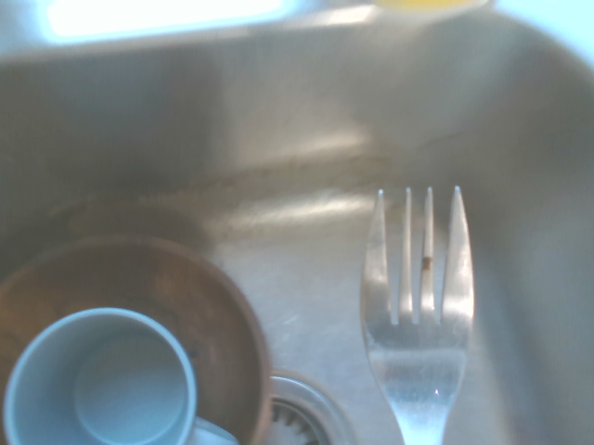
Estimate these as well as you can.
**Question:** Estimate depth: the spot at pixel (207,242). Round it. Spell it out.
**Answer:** forty-two centimetres

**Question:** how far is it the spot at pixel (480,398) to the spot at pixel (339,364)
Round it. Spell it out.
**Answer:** ten centimetres

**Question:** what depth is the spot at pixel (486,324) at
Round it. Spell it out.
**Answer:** forty centimetres

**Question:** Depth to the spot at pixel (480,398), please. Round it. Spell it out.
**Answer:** thirty-nine centimetres

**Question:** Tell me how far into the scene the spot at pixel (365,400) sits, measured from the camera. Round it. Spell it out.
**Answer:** thirty-nine centimetres

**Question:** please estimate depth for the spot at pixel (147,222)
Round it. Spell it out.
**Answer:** forty-two centimetres

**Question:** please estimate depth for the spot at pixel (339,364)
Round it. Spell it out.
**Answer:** forty centimetres

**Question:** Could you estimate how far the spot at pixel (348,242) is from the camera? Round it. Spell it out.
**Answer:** forty-two centimetres

